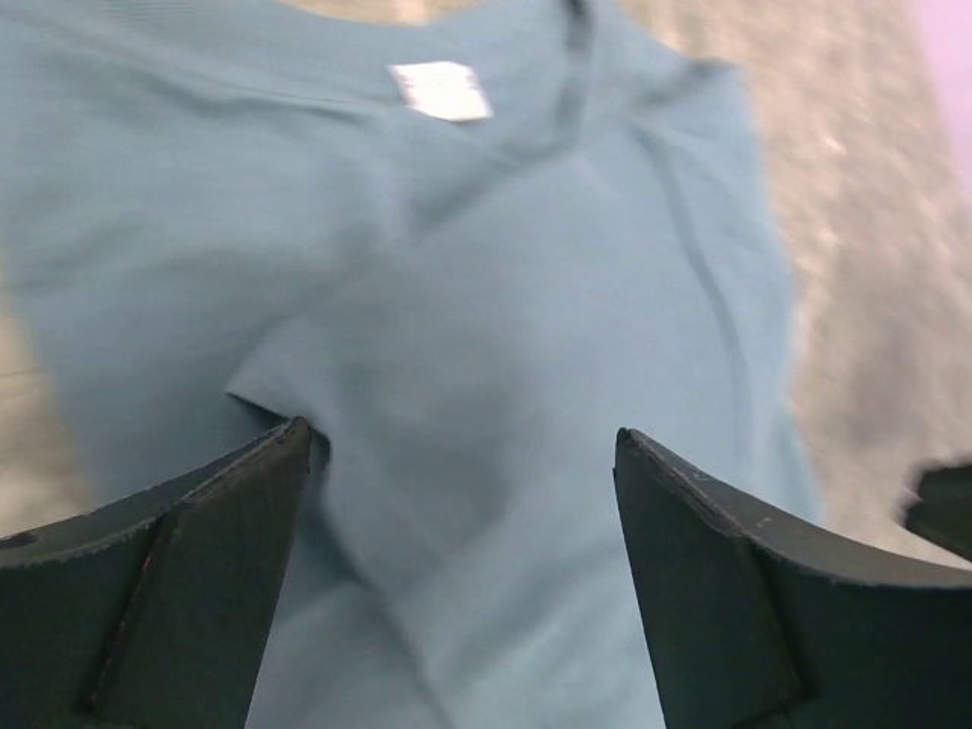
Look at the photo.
* **Euclidean distance to the t-shirt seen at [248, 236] from fingertips:** 8.5cm.
